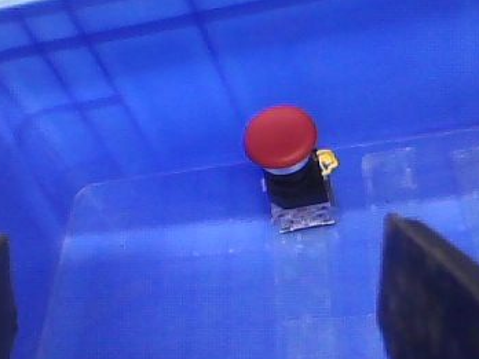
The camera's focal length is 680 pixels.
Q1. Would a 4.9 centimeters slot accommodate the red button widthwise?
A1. yes

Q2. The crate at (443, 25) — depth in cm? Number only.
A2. 34.9

